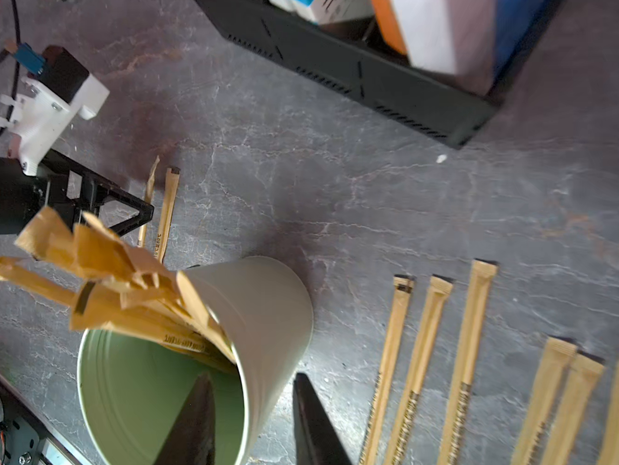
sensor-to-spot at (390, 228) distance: 28 cm
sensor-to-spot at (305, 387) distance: 9 cm
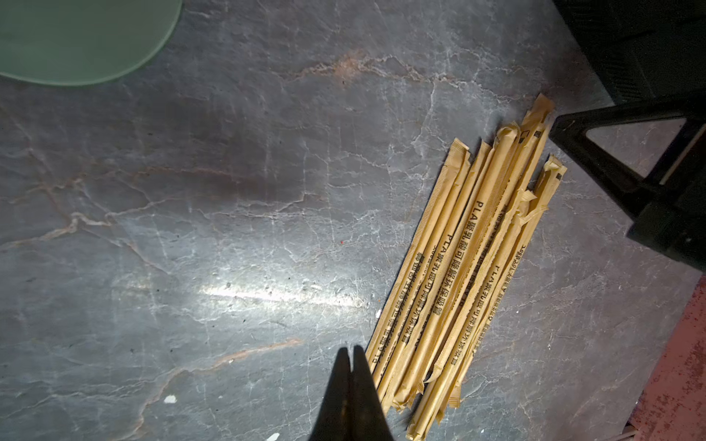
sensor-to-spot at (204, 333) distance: 15 cm
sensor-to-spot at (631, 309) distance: 37 cm
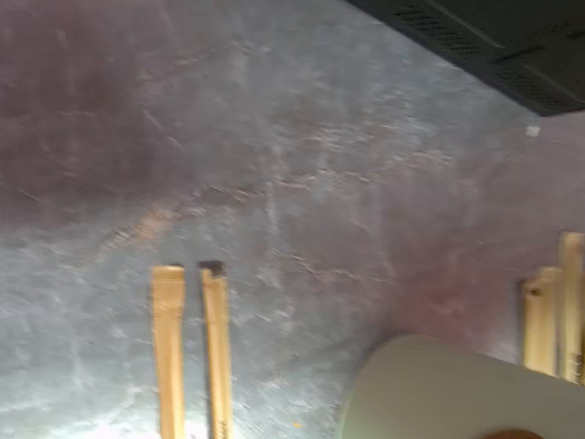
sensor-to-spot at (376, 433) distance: 22 cm
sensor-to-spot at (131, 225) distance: 17 cm
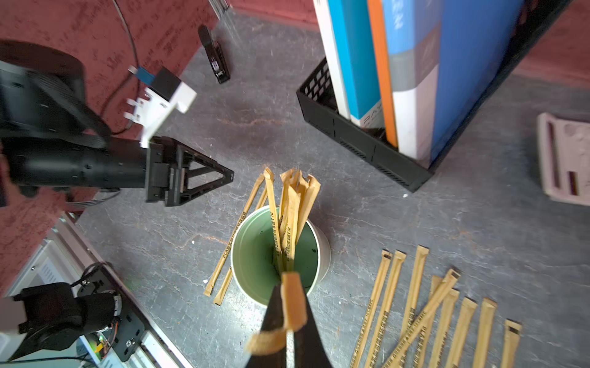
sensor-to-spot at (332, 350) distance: 32 cm
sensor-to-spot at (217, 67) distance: 52 cm
